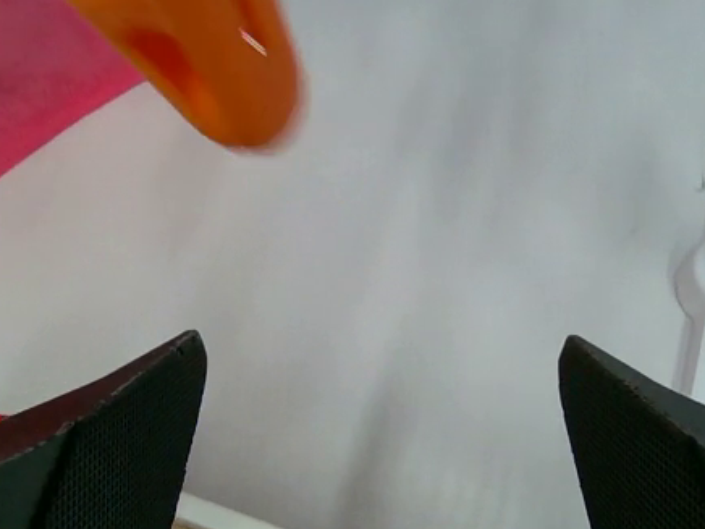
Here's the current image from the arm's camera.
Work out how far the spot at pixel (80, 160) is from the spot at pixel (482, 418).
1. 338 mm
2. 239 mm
1. 338 mm
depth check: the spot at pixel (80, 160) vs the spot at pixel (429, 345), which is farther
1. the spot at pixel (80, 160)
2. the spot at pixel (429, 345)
1. the spot at pixel (80, 160)
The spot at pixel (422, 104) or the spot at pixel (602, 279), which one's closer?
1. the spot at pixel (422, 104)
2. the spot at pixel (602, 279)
2. the spot at pixel (602, 279)
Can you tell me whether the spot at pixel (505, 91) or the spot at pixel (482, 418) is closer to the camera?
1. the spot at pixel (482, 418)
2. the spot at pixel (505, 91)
1. the spot at pixel (482, 418)
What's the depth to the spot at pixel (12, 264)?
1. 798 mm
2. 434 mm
2. 434 mm
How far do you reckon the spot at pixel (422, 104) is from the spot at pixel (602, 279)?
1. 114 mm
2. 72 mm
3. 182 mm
3. 182 mm
